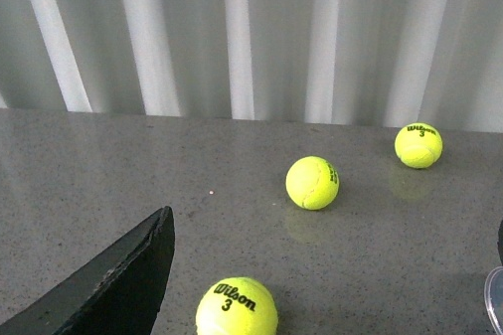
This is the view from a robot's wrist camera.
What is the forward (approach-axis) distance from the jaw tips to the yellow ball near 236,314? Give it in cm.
12.6
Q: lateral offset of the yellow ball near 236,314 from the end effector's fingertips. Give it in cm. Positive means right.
-5.7
